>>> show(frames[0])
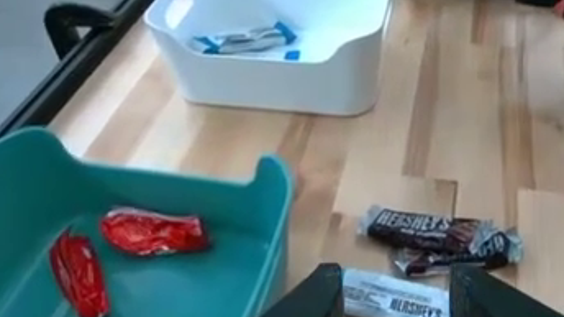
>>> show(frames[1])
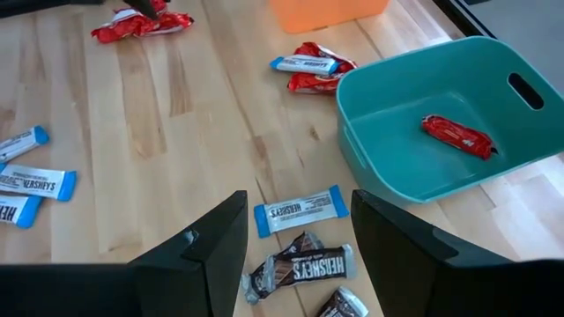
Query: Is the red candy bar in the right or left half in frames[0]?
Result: left
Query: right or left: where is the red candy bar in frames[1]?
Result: right
